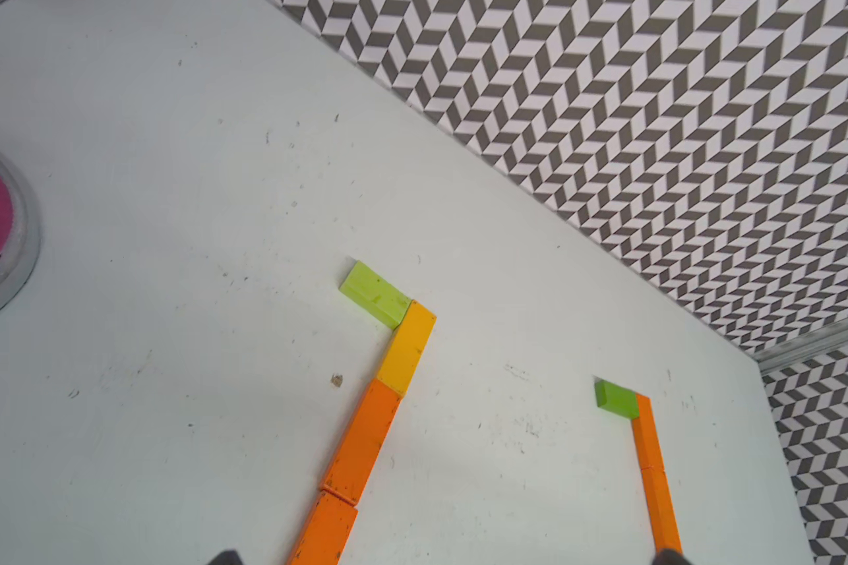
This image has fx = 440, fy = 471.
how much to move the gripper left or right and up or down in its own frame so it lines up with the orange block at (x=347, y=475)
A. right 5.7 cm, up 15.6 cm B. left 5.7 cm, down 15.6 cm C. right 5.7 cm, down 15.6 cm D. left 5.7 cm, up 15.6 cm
B
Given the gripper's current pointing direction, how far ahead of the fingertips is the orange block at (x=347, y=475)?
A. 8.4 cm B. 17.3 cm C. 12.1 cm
B
